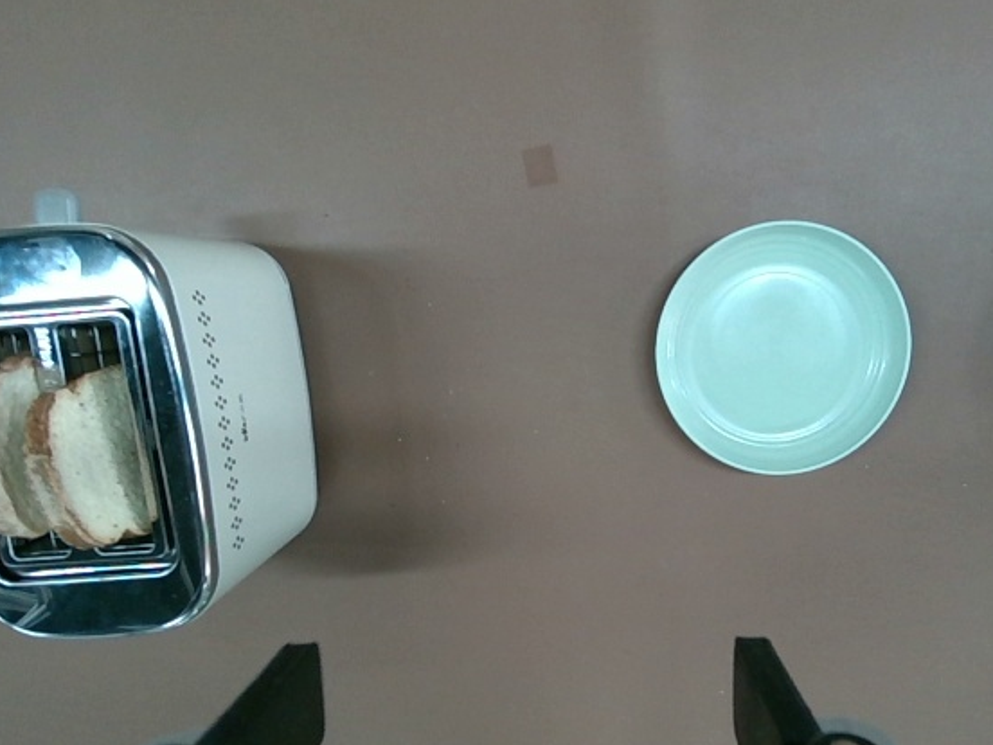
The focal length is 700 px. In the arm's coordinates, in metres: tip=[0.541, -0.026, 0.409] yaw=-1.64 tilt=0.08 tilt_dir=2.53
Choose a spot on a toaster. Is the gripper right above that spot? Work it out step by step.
Toaster: at (193, 314)
Going straight down, the gripper lands at: (585, 386)
Gap right in the image ≈ -0.234 m
Gap up in the image ≈ 0.072 m
Image right, in the arm's axes = (cos(yaw), sin(yaw)) = (cos(-1.64), sin(-1.64)) = (-0.069, -0.998)
Image up, in the arm's axes = (-sin(yaw), cos(yaw)) = (0.998, -0.069)
Move = gap right × image right + gap up × image up = -0.234 × (-0.069, -0.998) + 0.072 × (0.998, -0.069) = (0.088, 0.229) m
Target = tip + move = (0.541, -0.026) + (0.088, 0.229) = (0.629, 0.203) m
Length of the move = √(0.088² + 0.229²) = 0.245 m
Lined up (within 0.02 m)? 0.245 ≥ 0.02, so no
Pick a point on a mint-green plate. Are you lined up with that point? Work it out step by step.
Mint-green plate: at (783, 326)
Going straight down, the gripper lands at: (585, 386)
Gap right in the image ≈ 0.160 m
Gap up in the image ≈ 0.048 m
Image right, in the arm's axes = (cos(yaw), sin(yaw)) = (cos(-1.64), sin(-1.64)) = (-0.069, -0.998)
Image up, in the arm's axes = (-sin(yaw), cos(yaw)) = (0.998, -0.069)
Move = gap right × image right + gap up × image up = 0.160 × (-0.069, -0.998) + 0.048 × (0.998, -0.069) = (0.037, -0.163) m
Target = tip + move = (0.541, -0.026) + (0.037, -0.163) = (0.578, -0.189) m
Length of the move = √(0.037² + (-0.163)²) = 0.167 m
Lined up (within 0.02 m)? 0.167 ≥ 0.02, so no
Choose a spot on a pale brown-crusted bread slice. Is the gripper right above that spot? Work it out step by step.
Pale brown-crusted bread slice: at (17, 385)
Going straight down, the gripper lands at: (585, 386)
Gap right in the image ≈ -0.315 m
Gap up in the image ≈ 0.035 m
Image right, in the arm's axes = (cos(yaw), sin(yaw)) = (cos(-1.64), sin(-1.64)) = (-0.069, -0.998)
Image up, in the arm's axes = (-sin(yaw), cos(yaw)) = (0.998, -0.069)
Move = gap right × image right + gap up × image up = -0.315 × (-0.069, -0.998) + 0.035 × (0.998, -0.069) = (0.057, 0.312) m
Target = tip + move = (0.541, -0.026) + (0.057, 0.312) = (0.598, 0.286) m
Length of the move = √(0.057² + 0.312²) = 0.317 m
Lined up (within 0.02 m)? 0.317 ≥ 0.02, so no
